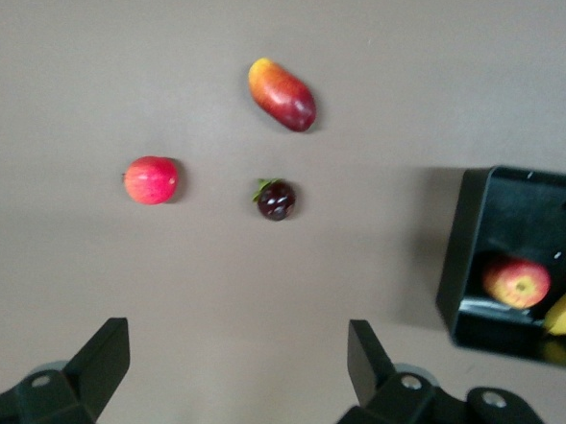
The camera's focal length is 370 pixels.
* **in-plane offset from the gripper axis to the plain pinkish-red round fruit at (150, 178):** 16 cm to the left; 6 cm up
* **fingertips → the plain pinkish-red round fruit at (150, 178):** 43 cm
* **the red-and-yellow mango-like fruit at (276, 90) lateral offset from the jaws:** 3 cm to the right
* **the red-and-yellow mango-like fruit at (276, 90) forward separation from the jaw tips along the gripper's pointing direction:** 37 cm
